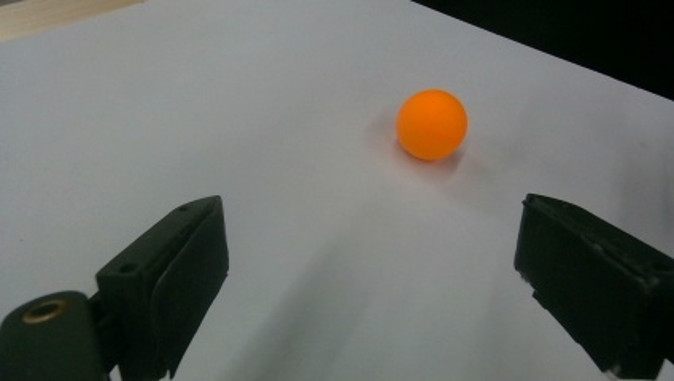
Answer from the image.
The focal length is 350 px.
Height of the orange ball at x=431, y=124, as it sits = 37 millimetres.
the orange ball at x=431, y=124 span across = 38 millimetres.
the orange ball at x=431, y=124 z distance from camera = 185 millimetres.
